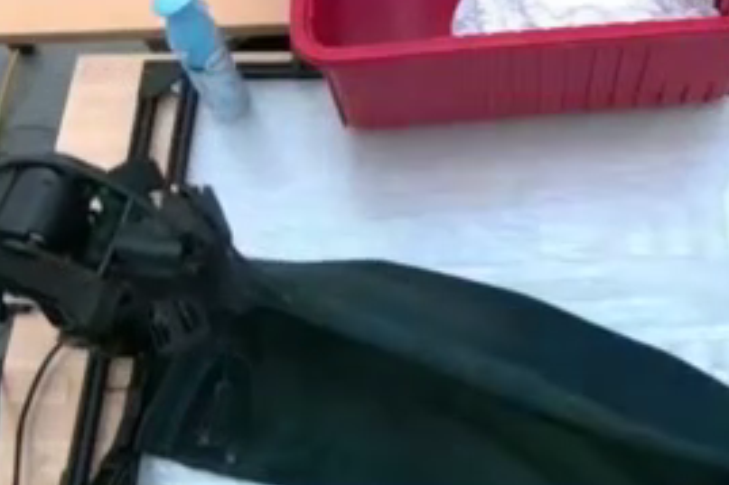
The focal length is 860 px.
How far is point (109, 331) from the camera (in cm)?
90.9
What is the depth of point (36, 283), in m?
0.860
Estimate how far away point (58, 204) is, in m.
0.622
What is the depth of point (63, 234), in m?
0.623
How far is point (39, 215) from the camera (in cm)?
61.3
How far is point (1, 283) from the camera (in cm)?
83.3
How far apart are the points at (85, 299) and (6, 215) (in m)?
0.294
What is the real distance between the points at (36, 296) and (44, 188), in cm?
29.4
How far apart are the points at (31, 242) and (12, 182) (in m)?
0.046
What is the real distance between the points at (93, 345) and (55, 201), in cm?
33.9
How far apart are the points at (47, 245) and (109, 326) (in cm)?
30.7
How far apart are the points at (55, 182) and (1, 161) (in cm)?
5.4
